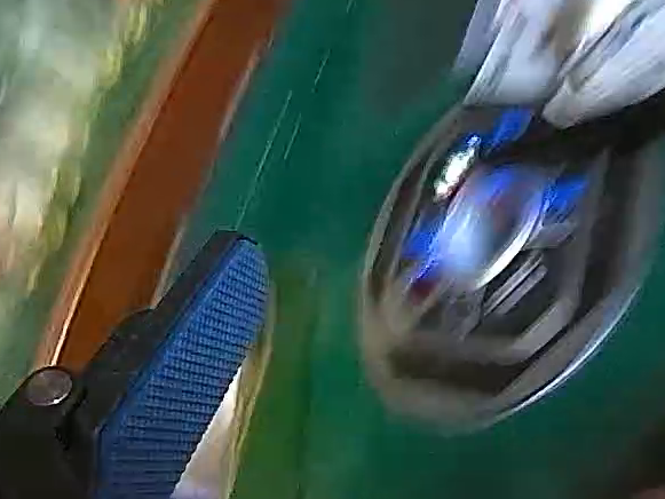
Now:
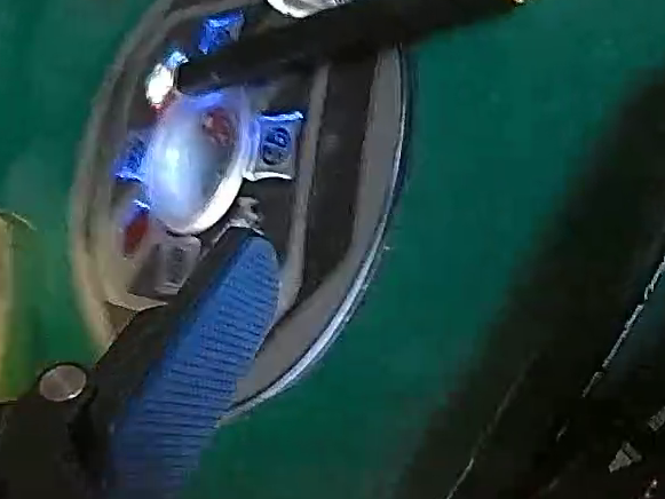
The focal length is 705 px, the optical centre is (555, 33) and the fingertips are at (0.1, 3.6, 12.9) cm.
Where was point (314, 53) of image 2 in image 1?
[593, 143]
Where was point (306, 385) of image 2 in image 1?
[568, 386]
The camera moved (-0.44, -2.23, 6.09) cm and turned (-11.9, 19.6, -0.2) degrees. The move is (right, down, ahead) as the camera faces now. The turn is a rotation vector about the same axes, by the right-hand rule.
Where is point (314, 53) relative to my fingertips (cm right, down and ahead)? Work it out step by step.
Match in image 1: (593, 143)
Lens distortion: small
Without the rotation = (593, 143) rotated by (11.9, -19.6, 0.2) degrees = (346, -5)
Parallax in y = -5 - 53 = -58 px
Pixels from centre = -5 - 33 = -38 px
Depth = (focal length * move down - pixels from centre * move ahead) / parallax = (705 * (-2.23) - (-38) * 6.09) / (-58) = (-1572.15 - (-231.42)) / (-58) = -1340.73 / (-58) = 23.1 cm
Right of the camera: about -8.2 cm
Down from the camera: about 0.7 cm
From the fingertips = (right, down, depth) - fingertips = (-8.2, 0.7, 23.1) - (0.1, 3.6, 12.9) = (-8.3, -2.9, 10.2) cm
Would closing now pinch that exact spot? no
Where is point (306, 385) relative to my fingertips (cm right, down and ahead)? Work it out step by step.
Match in image 1: (568, 386)
Lens distortion: large, but it mostly cancels out here
Without the rotation = (568, 386) rotated by (11.9, -19.6, 0.2) degrees = (326, 230)
Parallax in y = 230 - 385 = -155 px
Pixels from centre = 230 - 33 = 197 px
Depth = (focal length * move down - pixels from centre * move ahead) / parallax = (705 * (-2.23) - 197 * 6.09) / (-155) = (-1572.15 - 1199.73) / (-155) = -2771.88 / (-155) = 17.9 cm
Right of the camera: about -7.3 cm
Down from the camera: about 10.3 cm
From the fingertips = (right, down, depth) - fingertips = (-7.3, 10.3, 17.9) - (0.1, 3.6, 12.9) = (-7.4, 6.7, 5.0) cm
Would closing now pinch that exact spot? no
